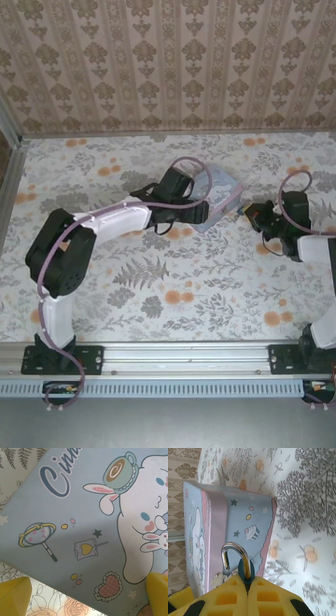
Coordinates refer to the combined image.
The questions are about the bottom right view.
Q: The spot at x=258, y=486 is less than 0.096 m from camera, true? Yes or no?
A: no
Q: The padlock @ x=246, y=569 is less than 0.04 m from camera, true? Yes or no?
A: no
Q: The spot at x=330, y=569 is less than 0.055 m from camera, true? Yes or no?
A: no
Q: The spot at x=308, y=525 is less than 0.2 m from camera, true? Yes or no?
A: yes
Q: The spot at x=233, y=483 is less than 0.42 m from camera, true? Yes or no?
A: yes
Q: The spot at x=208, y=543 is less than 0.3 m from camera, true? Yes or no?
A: yes
